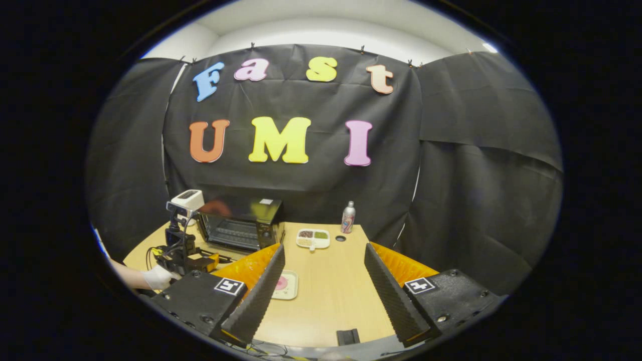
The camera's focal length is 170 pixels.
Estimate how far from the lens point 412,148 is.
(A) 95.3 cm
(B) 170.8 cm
(A)
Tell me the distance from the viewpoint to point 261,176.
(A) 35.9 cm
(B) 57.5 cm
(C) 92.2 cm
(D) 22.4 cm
(C)
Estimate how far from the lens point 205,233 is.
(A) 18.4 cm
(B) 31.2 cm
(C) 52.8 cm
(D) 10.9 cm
(C)
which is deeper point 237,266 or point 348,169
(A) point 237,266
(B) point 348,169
(B)
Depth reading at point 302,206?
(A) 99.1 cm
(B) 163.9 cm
(A)
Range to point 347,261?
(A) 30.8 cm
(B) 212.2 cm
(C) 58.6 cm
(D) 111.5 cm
(C)
